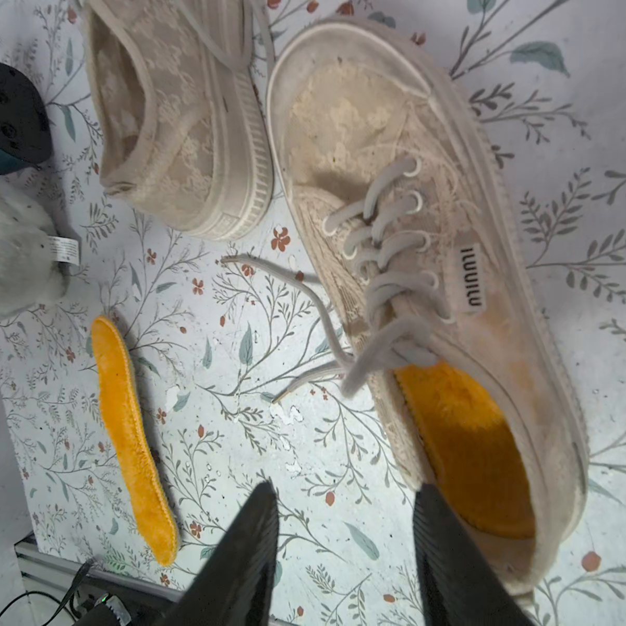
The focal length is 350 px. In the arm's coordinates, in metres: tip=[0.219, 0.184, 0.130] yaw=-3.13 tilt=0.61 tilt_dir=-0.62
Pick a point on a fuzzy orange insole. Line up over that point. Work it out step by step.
Fuzzy orange insole: at (118, 394)
Spot straight below the gripper: (411, 429)
Gap right in the image ~ -0.311 m
Gap up in the image ~ -0.057 m, ignoring height (the point only appears above the landing spot because of the viewpoint)
Image right, in the arm's axes = (cos(yaw), sin(yaw)) = (cos(-3.13), sin(-3.13)) = (-1.000, -0.012)
Image up, in the arm's axes = (-sin(yaw), cos(yaw)) = (0.012, -1.000)
Move = gap right * image right + gap up * image up = -0.311 * (-1.000, -0.012) + (-0.057) * (0.012, -1.000) = (0.310, 0.061) m
Goal = tip + move = (0.219, 0.184) + (0.310, 0.061) = (0.529, 0.245) m
Length of the move = sqrt(0.310**2 + 0.061**2) = 0.316 m
Already lined up (within 0.02 m)? 0.316 >= 0.02, so no
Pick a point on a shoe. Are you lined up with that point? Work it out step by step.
Shoe: at (399, 203)
Spot straight below the gripper: (411, 429)
Gap right in the image ~ -0.009 m
Gap up in the image ~ 0.083 m
Image right, in the arm's axes = (cos(yaw), sin(yaw)) = (cos(-3.13), sin(-3.13)) = (-1.000, -0.012)
Image up, in the arm's axes = (-sin(yaw), cos(yaw)) = (0.012, -1.000)
Move = gap right * image right + gap up * image up = -0.009 * (-1.000, -0.012) + 0.083 * (0.012, -1.000) = (0.010, -0.083) m
Goal = tip + move = (0.219, 0.184) + (0.010, -0.083) = (0.229, 0.101) m
Length of the move = sqrt(0.010**2 + (-0.083)**2) = 0.084 m
Lined up (within 0.02 m)? 0.084 >= 0.02, so no
